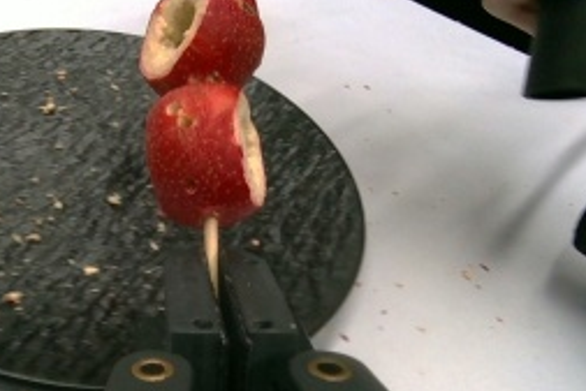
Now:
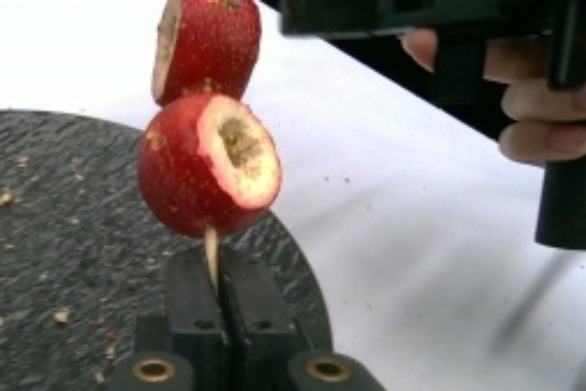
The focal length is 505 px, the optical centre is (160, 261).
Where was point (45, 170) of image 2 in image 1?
[83, 81]
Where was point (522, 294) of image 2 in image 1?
[541, 182]
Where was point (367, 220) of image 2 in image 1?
[388, 122]
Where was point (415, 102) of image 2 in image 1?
[431, 17]
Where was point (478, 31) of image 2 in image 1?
out of view
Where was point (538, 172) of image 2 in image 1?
hidden
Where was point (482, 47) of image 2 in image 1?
out of view
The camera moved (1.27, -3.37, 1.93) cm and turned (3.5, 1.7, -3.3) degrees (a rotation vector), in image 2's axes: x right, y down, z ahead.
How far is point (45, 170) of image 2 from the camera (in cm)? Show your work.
In image 1: (83, 81)
Lens distortion: small
Corrected for the turn = (83, 81) rotated by (-3.5, -1.7, 3.3) degrees = (79, 110)
Parallax in y = 110 - 170 = -60 px
Pixels from centre = 110 - 261 = -151 px
Depth = (focal length * move down - pixels from centre * move ahead) / parallax = (505 * (-3.37) - (-151) * 1.93) / (-60) = (-1701.85 - (-291.43)) / (-60) = -1410.42 / (-60) = 23.5 cm
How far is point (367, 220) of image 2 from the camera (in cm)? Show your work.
In image 1: (388, 122)
Lens distortion: small
Corrected for the turn = (388, 122) rotated by (-3.5, -1.7, 3.3) degrees = (374, 169)
Parallax in y = 169 - 220 = -51 px
Pixels from centre = 169 - 261 = -92 px
Depth = (focal length * move down - pixels from centre * move ahead) / parallax = (505 * (-3.37) - (-92) * 1.93) / (-51) = (-1701.85 - (-177.56)) / (-51) = -1524.29 / (-51) = 29.9 cm
